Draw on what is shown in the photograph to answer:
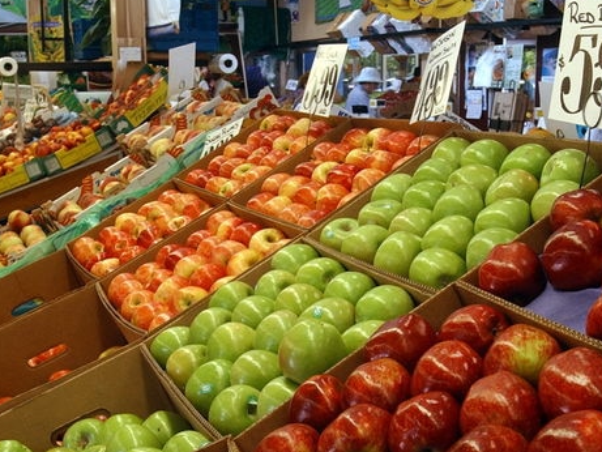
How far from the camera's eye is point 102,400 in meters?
2.20

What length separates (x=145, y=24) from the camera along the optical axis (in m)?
6.37

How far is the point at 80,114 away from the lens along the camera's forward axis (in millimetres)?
6537

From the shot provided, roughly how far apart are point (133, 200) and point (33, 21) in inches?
319

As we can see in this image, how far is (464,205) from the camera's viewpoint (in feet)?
7.50

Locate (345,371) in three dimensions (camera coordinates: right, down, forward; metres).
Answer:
(0.09, 0.30, 1.67)

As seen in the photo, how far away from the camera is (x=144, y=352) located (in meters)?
2.26

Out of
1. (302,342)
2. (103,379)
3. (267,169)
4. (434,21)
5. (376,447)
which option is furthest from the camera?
(434,21)

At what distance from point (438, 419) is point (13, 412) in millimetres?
1257

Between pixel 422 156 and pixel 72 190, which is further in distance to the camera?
pixel 72 190

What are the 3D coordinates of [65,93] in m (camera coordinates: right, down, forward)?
(-2.15, -1.21, 7.40)

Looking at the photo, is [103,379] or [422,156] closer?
[103,379]

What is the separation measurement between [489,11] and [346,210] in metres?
6.00

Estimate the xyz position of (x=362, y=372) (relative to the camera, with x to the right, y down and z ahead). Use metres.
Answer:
(0.12, 0.28, 1.55)

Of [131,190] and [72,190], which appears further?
[72,190]

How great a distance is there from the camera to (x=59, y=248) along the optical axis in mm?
3594

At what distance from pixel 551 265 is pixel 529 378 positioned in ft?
1.10

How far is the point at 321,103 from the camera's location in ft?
11.7

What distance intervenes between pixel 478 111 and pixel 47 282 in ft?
22.4

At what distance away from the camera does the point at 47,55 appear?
9.82 metres

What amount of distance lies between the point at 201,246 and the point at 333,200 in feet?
1.65

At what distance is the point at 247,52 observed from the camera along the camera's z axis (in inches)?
676

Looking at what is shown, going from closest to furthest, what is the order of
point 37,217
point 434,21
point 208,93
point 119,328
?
point 119,328 < point 37,217 < point 208,93 < point 434,21
